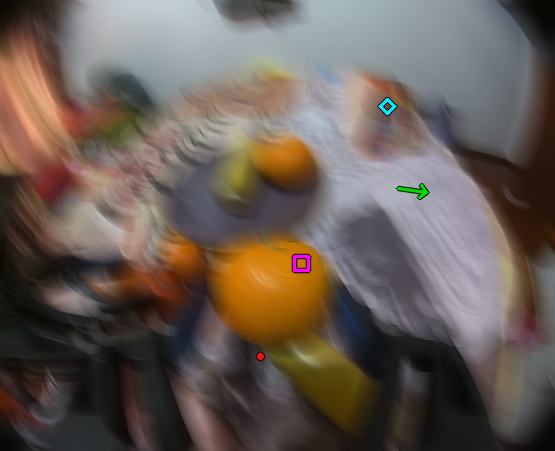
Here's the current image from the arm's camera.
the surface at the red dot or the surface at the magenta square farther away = The surface at the red dot.
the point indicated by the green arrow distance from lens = 20.4 cm.
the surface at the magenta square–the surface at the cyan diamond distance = 41.0 cm.
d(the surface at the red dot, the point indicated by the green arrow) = 24.6 cm.
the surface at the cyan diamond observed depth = 32.9 cm.
